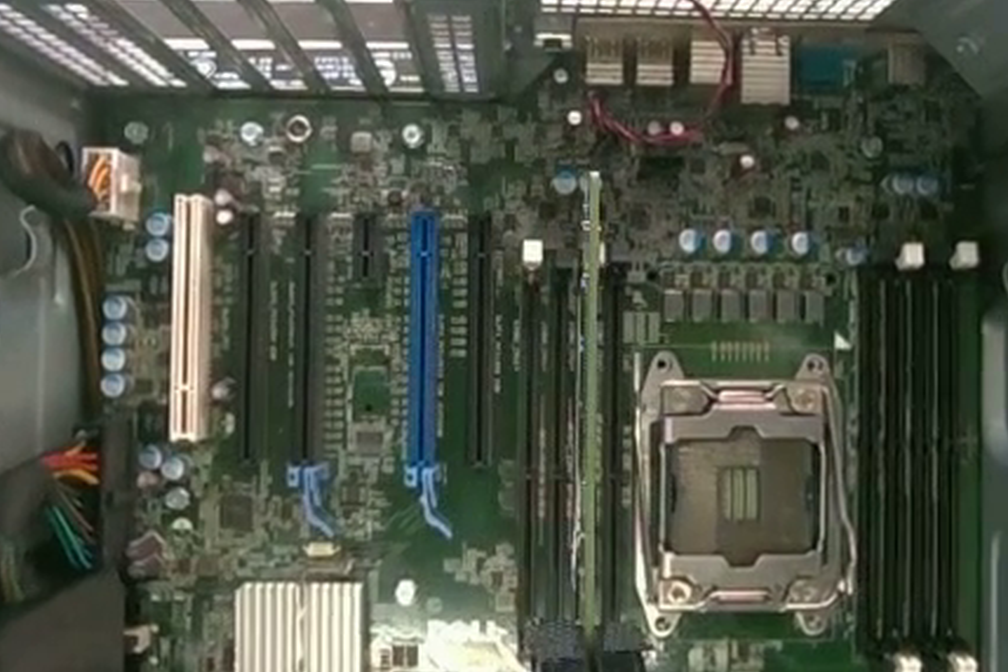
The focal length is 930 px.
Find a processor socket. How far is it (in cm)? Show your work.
Pixel: (743, 520)
Edges: (743, 381), (743, 609)
Apparent size = 609 − 381 = 228 px
True size ≈ 8.3 cm
Depth = focal length × true size ÷ apparent size = 930 × 8.3 ÷ 228 = 33.9 cm
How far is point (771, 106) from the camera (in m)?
0.34
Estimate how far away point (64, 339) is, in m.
0.32
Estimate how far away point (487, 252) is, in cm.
33.2
